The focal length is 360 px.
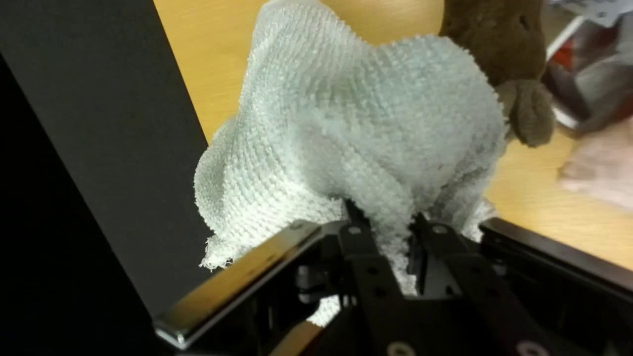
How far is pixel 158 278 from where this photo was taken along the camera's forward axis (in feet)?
6.635

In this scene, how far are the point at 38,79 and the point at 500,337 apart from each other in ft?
6.720

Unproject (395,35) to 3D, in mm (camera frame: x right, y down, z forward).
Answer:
(93, -169, 428)

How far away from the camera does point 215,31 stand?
1.579ft

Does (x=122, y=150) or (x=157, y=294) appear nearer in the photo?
(x=122, y=150)

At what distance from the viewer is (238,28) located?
18.57 inches

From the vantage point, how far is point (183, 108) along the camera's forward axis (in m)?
1.479

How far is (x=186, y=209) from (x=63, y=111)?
701mm

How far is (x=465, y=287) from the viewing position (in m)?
0.091

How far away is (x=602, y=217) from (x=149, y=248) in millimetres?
1958

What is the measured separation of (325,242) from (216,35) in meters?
0.439

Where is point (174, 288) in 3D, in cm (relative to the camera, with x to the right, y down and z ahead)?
(-80.0, 61.0, 203.3)

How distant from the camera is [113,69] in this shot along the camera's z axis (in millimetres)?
1483

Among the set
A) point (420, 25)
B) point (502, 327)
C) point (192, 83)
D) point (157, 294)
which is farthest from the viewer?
point (157, 294)

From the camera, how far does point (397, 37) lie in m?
0.428

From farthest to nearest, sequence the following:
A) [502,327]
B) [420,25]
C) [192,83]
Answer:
[192,83], [420,25], [502,327]

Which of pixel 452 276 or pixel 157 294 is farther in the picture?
pixel 157 294

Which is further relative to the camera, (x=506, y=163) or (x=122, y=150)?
(x=122, y=150)

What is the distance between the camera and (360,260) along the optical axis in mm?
102

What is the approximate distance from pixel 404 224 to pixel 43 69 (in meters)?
1.951

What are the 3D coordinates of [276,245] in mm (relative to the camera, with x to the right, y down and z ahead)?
(-14, 22, 120)

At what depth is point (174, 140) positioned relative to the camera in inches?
61.45
